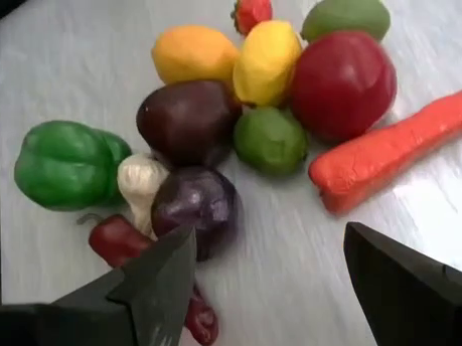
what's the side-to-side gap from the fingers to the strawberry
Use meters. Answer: 0.007 m left
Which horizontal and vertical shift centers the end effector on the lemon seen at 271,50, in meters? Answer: 0.012 m right, then 0.062 m up
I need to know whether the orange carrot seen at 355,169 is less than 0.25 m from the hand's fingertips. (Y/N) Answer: Y
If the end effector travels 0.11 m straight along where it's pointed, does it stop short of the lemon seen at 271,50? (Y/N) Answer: Y
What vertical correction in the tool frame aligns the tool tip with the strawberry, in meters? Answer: 0.089 m up
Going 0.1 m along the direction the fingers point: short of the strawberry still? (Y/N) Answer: Y
